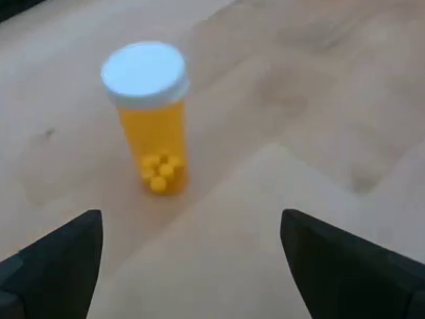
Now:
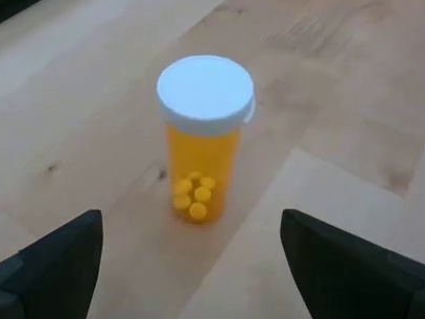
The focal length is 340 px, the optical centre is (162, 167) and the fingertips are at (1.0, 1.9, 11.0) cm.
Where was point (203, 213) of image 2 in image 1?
[163, 187]
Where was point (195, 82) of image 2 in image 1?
[134, 64]
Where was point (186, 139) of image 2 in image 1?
[130, 114]
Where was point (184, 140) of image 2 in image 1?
[129, 115]
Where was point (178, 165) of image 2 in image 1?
[132, 138]
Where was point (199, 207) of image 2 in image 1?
[161, 181]
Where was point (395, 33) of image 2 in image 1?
[416, 35]
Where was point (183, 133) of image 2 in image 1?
[126, 108]
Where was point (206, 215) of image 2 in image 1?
[165, 189]
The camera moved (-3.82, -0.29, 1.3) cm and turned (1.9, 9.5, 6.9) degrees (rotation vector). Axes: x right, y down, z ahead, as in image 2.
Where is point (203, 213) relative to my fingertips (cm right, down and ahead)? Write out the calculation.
Same point in image 1: (163, 187)
Lens distortion: small
Without the rotation = (163, 187) rotated by (-1.9, -9.5, -6.9) degrees = (109, 202)
Parallax in x = 109 − 203 = -94 px
Pixels from centre = 109 − 162 = -53 px
Depth = (focal length × move right − pixels from centre × move ahead) / parallax = (340 × (-3.82) − (-53) × 1.3) / (-94) = (-1298.8 − (-68.9)) / (-94) = -1229.9 / (-94) = 13.1 cm
Right of the camera = (x − centre x) × depth / focal length = (203 − 162) × 13.1 / 340 = 1.6 cm
Down from the camera = (y − centre y) × depth / focal length = (213 − 167) × 13.1 / 340 = 1.8 cm
From the fingertips = (right, down, depth) − fingertips = (1.6, 1.8, 13.1) − (1.0, 1.9, 11.0) = (0.6, -0.1, 2.1) cm
Between the fingers? no
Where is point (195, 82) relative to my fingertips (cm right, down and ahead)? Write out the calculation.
Same point in image 1: (134, 64)
Lens distortion: small
Without the rotation = (134, 64) rotated by (-1.9, -9.5, -6.9) degrees = (65, 81)
Parallax in x = 65 − 195 = -130 px
Pixels from centre = 65 − 162 = -97 px
Depth = (focal length × move right − pixels from centre × move ahead) / parallax = (340 × (-3.82) − (-97) × 1.3) / (-130) = (-1298.8 − (-126.1)) / (-130) = -1172.7 / (-130) = 9.0 cm
Right of the camera = (x − centre x) × depth / focal length = (195 − 162) × 9.0 / 340 = 0.9 cm
Down from the camera = (y − centre y) × depth / focal length = (82 − 167) × 9.0 / 340 = -2.2 cm
From the fingertips = (right, down, depth) − fingertips = (0.9, -2.2, 9.0) − (1.0, 1.9, 11.0) = (-0.1, -4.1, -2.0) cm
Between the fingers? no
